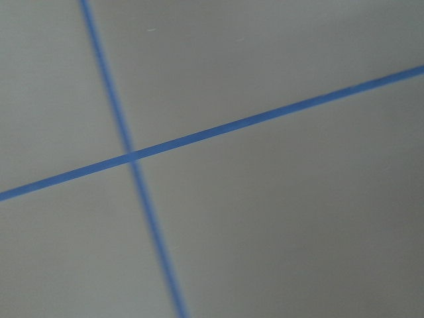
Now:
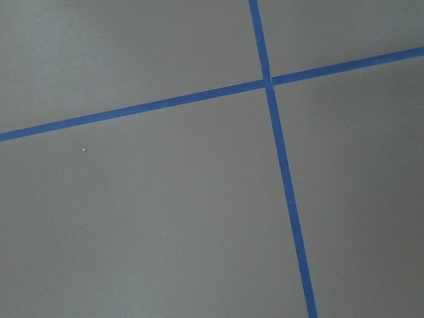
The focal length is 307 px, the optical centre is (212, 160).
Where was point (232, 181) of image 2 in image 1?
[109, 258]
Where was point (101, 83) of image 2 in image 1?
out of view
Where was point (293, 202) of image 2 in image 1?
[170, 273]
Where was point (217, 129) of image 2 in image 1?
[90, 206]
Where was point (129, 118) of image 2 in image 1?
[3, 203]
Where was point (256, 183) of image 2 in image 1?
[133, 258]
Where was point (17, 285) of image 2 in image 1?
out of view
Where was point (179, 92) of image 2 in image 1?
[50, 172]
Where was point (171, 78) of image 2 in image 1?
[40, 159]
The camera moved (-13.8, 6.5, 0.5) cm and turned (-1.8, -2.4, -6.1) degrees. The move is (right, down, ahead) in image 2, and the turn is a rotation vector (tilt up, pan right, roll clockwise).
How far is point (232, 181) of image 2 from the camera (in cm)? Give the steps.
Same point in image 1: (109, 258)
Lens distortion: small
Corrected for the turn = (109, 258) rotated by (1.8, 2.4, 6.1) degrees = (115, 236)
Disparity in x = 115 - 232 = -117 px
Pixels from centre = 115 - 212 = -97 px
Depth = (focal length · move right - pixels from centre · move ahead) / disparity = (307 · (-13.8) - (-97) · 0.5) / (-117) = (-4236.6 - (-48.5)) / (-117) = -4188.1 / (-117) = 35.8 cm
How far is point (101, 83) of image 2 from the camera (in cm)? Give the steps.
Same point in image 1: out of view, so can't triangulate
Estimated depth ≈ 38.0 cm
